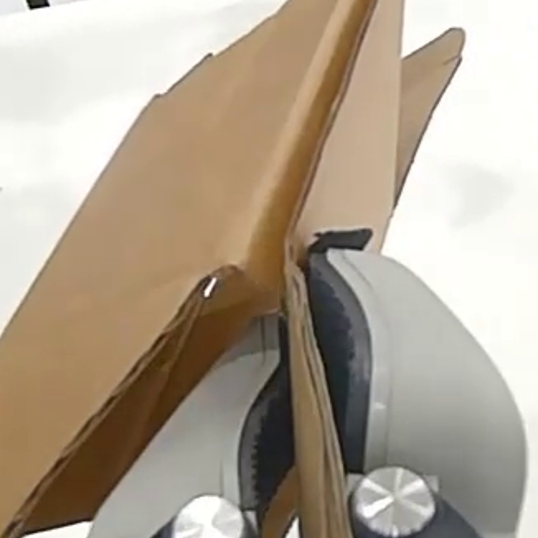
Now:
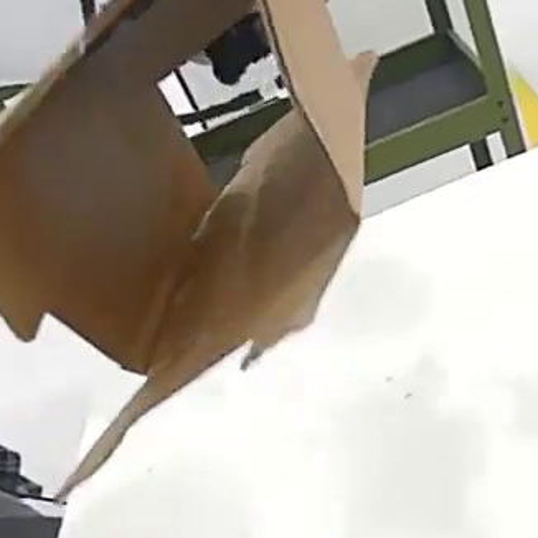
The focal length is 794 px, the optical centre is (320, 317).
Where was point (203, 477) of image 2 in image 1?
[68, 205]
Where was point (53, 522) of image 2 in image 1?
out of view
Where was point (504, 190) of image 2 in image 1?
out of view
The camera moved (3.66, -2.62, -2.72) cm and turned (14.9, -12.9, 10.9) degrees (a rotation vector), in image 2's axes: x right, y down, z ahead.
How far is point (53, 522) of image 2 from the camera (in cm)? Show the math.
Same point in image 1: out of view, so can't triangulate
Estimated depth ≈ 73.1 cm
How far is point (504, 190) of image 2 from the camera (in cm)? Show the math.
Same point in image 1: out of view, so can't triangulate
Estimated depth ≈ 60.2 cm
